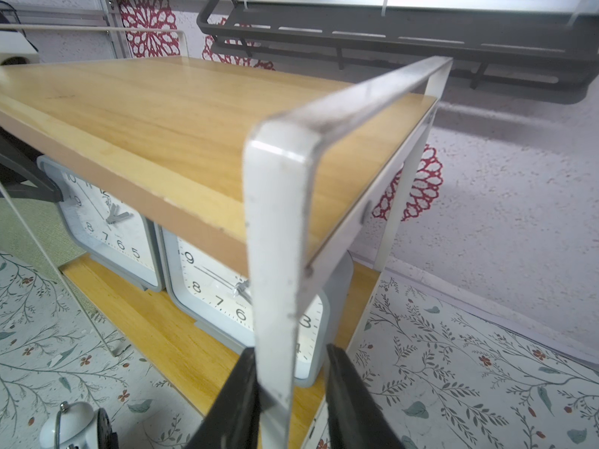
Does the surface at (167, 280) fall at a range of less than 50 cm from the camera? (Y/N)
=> Y
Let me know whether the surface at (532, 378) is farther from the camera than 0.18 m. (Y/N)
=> Y
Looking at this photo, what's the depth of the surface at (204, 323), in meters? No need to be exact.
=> Close to 0.21 m.
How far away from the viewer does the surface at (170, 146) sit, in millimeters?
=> Close to 102 mm.
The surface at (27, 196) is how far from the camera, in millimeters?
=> Its depth is about 235 mm.
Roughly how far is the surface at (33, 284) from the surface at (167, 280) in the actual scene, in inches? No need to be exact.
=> Around 16 in, point to point.
